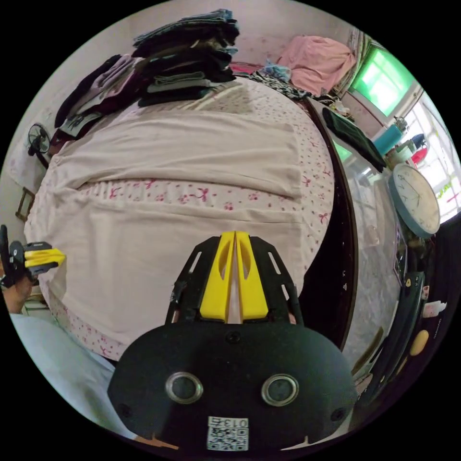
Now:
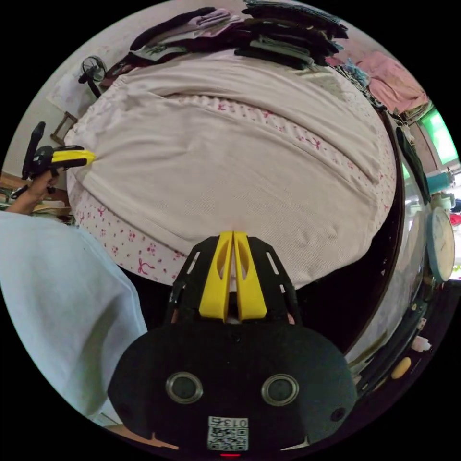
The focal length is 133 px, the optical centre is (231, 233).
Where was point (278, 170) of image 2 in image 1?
[162, 251]
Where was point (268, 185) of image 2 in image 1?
[156, 270]
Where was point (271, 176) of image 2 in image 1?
[156, 260]
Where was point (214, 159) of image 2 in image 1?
[113, 257]
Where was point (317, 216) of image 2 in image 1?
hidden
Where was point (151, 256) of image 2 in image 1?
[104, 341]
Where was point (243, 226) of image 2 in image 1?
[148, 313]
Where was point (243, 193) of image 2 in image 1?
[139, 285]
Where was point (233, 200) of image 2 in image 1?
[134, 293]
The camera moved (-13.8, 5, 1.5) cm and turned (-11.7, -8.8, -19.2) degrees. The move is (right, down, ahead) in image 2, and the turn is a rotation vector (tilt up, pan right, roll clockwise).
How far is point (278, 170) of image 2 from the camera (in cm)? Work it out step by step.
Same point in image 1: (162, 251)
Lens distortion: too large to triangulate
Estimated depth ~ 17.5 cm
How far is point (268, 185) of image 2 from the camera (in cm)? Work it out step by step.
Same point in image 1: (156, 270)
Lens distortion: too large to triangulate
Estimated depth ~ 17.5 cm
